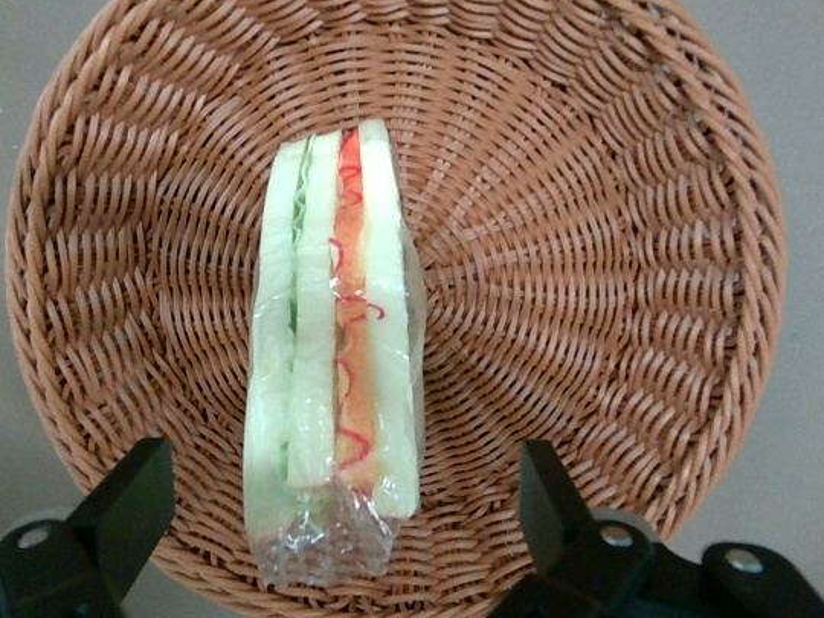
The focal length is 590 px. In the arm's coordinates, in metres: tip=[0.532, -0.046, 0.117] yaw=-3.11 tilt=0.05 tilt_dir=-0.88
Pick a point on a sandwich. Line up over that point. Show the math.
Sandwich: at (337, 344)
Going straight down, the gripper lands at: (350, 449)
Error right in the picture ≈ -0.005 m
Error up in the picture ≈ 0.025 m
Picture right, in the arm's axes = (cos(yaw), sin(yaw)) = (cos(-3.11), sin(-3.11)) = (-1.000, -0.032)
Picture up, in the arm's axes = (-sin(yaw), cos(yaw)) = (0.032, -1.000)
Move = error right × picture right + error up × picture up = -0.005 × (-1.000, -0.032) + 0.025 × (0.032, -1.000) = (0.006, -0.025) m
New position = tip + move = (0.532, -0.046) + (0.006, -0.025) = (0.538, -0.071) m
Distance to move = √(0.006² + (-0.025)²) = 0.026 m
Lined up before moving (within 0.02 m)? 0.026 ≥ 0.02, so no
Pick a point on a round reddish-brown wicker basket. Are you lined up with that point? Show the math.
Round reddish-brown wicker basket: at (589, 191)
Going straight down, the gripper lands at: (350, 449)
Error right in the picture ≈ 0.094 m
Error up in the picture ≈ 0.069 m
Picture right, in the arm's axes = (cos(yaw), sin(yaw)) = (cos(-3.11), sin(-3.11)) = (-1.000, -0.032)
Picture up, in the arm's axes = (-sin(yaw), cos(yaw)) = (0.032, -1.000)
Move = error right × picture right + error up × picture up = 0.094 × (-1.000, -0.032) + 0.069 × (0.032, -1.000) = (-0.092, -0.072) m
New position = tip + move = (0.532, -0.046) + (-0.092, -0.072) = (0.440, -0.118) m
Distance to move = √((-0.092)² + (-0.072)²) = 0.117 m
Lined up (within 0.02 m)? 0.117 ≥ 0.02, so no
